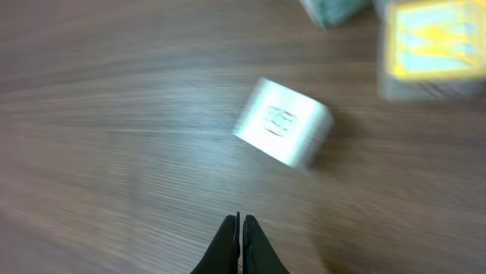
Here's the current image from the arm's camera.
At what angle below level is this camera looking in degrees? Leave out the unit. 64
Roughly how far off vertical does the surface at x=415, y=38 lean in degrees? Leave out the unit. 88
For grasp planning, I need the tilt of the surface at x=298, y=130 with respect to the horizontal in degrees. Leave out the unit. 1
